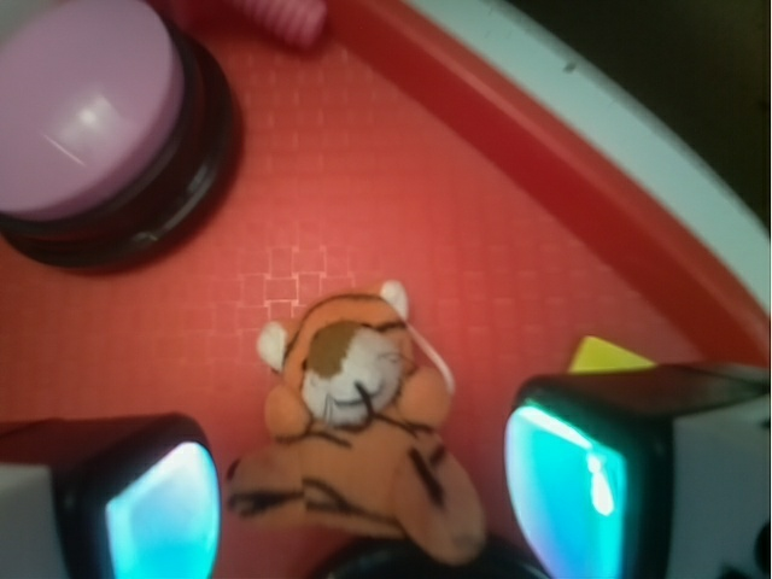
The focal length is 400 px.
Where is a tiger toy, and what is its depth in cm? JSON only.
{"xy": [356, 446], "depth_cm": 8.4}
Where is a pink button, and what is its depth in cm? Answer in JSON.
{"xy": [91, 115], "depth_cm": 9.4}
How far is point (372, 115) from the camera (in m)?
0.13
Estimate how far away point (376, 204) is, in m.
0.12
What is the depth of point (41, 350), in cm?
11.8
